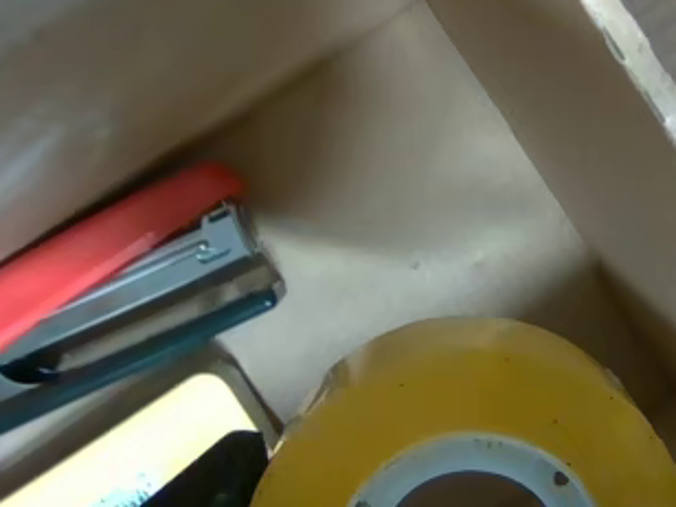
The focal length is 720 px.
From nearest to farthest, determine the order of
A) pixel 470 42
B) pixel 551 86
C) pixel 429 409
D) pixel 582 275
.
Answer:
1. pixel 429 409
2. pixel 551 86
3. pixel 470 42
4. pixel 582 275

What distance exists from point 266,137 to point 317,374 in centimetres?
6.3

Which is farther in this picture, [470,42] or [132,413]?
[132,413]

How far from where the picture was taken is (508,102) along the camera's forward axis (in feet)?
0.555

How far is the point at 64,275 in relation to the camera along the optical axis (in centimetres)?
17.7

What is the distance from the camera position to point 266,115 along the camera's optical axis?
7.45 inches

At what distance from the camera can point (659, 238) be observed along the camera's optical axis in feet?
0.404

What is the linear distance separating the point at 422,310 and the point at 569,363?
0.369ft

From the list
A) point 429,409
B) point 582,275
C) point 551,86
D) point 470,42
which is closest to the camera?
point 429,409

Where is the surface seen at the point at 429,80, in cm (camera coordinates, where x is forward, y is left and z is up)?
(18.5, -2.4, 4.6)

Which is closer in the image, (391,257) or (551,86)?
(551,86)

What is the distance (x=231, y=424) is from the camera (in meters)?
0.183

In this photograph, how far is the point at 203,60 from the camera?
5.46 inches

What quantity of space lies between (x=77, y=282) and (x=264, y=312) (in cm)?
4.2

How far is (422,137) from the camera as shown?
187mm

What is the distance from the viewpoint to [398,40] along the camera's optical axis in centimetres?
18.4

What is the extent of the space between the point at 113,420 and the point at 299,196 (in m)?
0.073

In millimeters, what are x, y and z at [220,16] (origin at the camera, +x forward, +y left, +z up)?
(125, 19, 40)

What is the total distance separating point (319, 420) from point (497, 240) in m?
0.118

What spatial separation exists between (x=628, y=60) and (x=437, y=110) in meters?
0.098

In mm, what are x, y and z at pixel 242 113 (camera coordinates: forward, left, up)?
(189, 24, 36)

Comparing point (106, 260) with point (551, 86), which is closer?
point (551, 86)

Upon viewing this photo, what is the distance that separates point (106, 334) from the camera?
0.184 meters
